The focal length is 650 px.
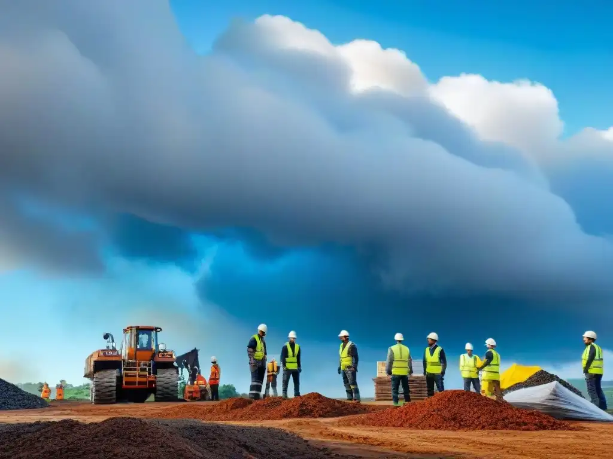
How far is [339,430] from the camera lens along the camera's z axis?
1373cm

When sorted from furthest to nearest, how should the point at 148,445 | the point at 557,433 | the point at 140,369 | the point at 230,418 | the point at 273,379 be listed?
the point at 140,369
the point at 273,379
the point at 230,418
the point at 557,433
the point at 148,445

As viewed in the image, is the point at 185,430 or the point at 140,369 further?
the point at 140,369

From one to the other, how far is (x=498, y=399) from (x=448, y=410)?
150 inches

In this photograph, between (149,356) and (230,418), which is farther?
(149,356)

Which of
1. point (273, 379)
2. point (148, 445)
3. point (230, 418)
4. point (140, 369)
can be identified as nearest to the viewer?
point (148, 445)

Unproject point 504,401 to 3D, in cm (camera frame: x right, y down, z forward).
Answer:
(482, 419, 1581)

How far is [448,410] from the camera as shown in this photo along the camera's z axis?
14406 millimetres

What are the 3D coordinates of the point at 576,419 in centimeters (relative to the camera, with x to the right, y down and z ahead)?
(655, 462, 1580)

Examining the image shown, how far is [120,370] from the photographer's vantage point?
26547 millimetres

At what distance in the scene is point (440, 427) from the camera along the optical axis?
1395 centimetres

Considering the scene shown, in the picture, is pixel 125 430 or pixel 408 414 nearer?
pixel 125 430

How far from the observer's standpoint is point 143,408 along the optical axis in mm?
21703

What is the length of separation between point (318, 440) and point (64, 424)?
174 inches

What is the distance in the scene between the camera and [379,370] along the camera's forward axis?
77.0 feet

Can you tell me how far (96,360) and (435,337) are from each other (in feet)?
46.7

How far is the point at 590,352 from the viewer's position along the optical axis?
60.4ft

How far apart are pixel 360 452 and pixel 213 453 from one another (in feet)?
8.80

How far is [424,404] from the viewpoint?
14.8m

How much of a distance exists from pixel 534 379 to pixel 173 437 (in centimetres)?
1542

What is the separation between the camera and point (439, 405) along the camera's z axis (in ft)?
47.8

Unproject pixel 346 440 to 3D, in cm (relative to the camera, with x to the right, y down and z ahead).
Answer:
(75, 392, 1209)

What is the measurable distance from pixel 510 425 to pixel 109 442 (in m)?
8.95
